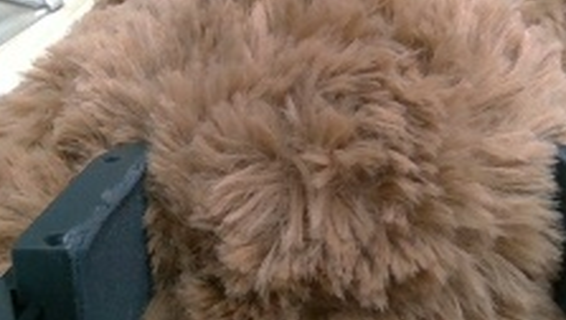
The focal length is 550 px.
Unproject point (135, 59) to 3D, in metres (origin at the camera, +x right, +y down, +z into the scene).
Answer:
(-0.025, -0.017, 0.092)

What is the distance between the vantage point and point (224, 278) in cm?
7.4

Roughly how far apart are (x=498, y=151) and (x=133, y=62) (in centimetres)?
6.0

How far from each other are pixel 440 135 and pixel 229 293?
0.04 m

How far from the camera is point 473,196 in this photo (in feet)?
0.25

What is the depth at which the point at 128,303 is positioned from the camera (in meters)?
0.07

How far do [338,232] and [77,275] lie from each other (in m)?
0.03

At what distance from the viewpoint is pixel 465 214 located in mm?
74

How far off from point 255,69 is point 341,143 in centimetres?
1.8

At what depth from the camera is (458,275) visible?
73 mm

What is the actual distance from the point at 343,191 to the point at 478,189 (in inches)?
0.75

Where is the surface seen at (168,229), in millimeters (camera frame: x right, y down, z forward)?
(-16, 10, 80)

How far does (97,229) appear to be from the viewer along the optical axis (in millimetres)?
66

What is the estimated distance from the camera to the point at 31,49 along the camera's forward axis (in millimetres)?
293

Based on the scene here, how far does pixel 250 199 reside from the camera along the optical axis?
0.07 meters

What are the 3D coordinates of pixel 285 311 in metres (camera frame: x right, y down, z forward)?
(0.000, 0.020, 0.072)

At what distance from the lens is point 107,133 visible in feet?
0.30
